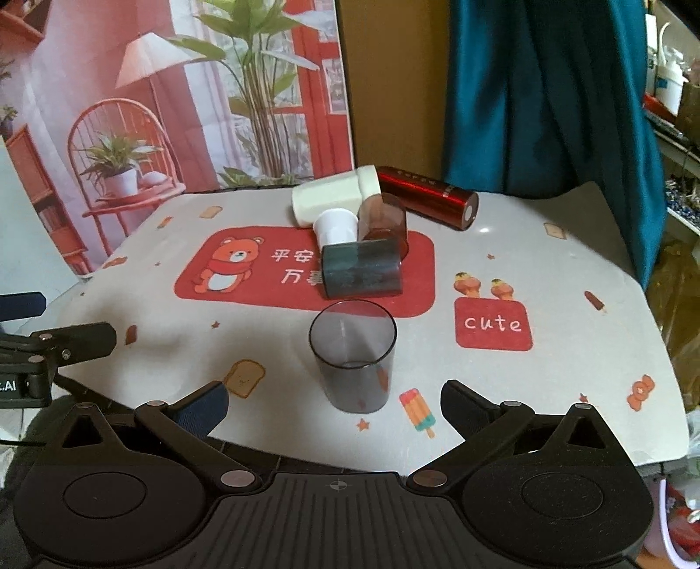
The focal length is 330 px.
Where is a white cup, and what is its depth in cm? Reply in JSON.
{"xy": [336, 226], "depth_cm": 41.5}
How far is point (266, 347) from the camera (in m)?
0.358
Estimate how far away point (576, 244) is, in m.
0.423
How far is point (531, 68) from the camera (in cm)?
31.4
